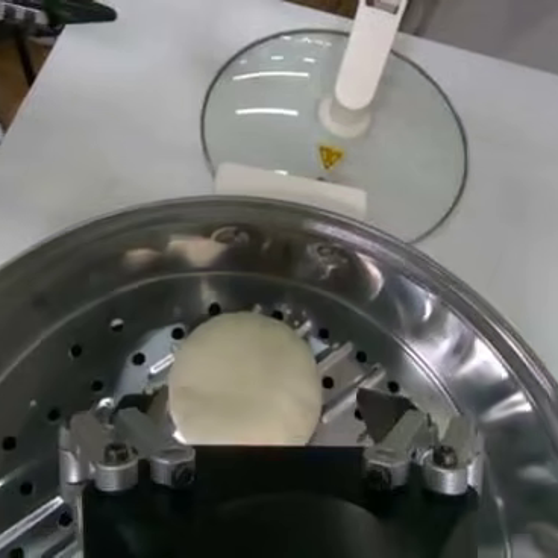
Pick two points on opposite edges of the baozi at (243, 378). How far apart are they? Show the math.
Physical size ~ 7.4 cm
Edges: (167, 378), (320, 378)
Size in pixels = 320 - 167 = 153 px
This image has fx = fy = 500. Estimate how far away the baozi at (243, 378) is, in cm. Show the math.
Distance = focal length * physical size / size in pixels = 500 * 7.4 / 153 = 24.2 cm
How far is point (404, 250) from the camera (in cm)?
22.9
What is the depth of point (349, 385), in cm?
27.2
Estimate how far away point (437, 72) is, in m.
0.593
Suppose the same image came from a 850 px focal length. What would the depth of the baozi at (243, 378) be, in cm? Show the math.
Distance = focal length * physical size / size in pixels = 850 * 7.4 / 153 = 41.1 cm
